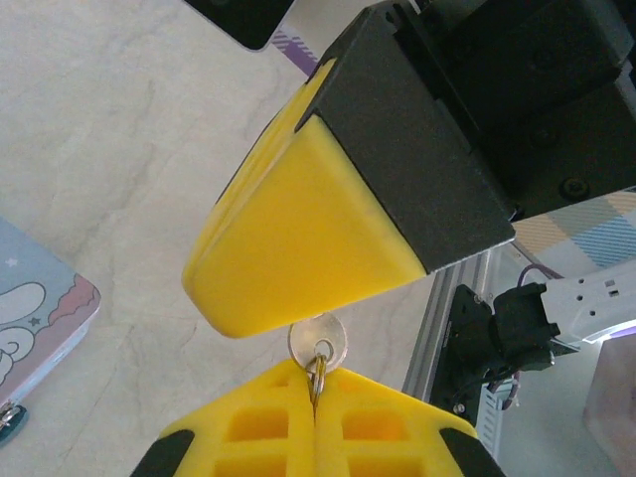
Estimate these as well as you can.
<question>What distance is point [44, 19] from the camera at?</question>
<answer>~42.5 centimeters</answer>
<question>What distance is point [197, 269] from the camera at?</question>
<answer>~6.8 centimeters</answer>
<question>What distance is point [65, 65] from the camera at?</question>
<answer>~41.3 centimeters</answer>
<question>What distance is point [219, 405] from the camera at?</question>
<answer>~7.2 centimeters</answer>
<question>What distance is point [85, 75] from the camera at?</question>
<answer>~42.1 centimeters</answer>
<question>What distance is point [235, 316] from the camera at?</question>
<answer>~7.1 centimeters</answer>
